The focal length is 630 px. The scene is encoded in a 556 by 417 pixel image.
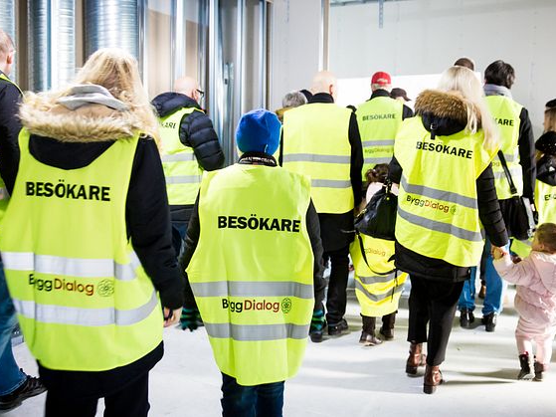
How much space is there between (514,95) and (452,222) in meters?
6.04

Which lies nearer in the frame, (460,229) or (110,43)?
(460,229)

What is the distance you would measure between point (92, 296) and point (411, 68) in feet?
25.7

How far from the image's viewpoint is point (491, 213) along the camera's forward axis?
2.88 meters

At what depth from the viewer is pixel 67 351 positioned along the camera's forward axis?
171cm

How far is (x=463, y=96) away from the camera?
2835 mm

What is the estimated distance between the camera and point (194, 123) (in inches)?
148

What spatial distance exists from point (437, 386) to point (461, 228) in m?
0.85

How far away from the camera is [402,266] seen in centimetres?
305

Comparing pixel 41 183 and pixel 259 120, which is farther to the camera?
pixel 259 120

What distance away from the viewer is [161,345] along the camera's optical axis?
73.4 inches

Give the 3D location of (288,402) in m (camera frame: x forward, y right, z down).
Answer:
(2.97, 0.05, 0.91)

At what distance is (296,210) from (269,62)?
15.7 ft

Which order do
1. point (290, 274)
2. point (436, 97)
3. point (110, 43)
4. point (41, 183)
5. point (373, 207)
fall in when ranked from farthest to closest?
1. point (110, 43)
2. point (373, 207)
3. point (436, 97)
4. point (290, 274)
5. point (41, 183)

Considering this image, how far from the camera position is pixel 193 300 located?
2.37m

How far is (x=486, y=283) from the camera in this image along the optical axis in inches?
163

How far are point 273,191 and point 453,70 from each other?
4.42 ft

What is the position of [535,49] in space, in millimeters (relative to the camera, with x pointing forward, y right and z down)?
(8020, 3330, -2059)

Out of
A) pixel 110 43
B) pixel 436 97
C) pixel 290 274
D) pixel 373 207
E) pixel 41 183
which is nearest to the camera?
pixel 41 183

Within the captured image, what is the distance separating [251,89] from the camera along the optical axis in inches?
258

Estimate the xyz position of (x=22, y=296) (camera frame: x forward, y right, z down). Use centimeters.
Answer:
(174, -69, 24)

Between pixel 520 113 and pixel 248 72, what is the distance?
11.7 ft

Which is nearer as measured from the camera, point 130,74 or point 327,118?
point 130,74
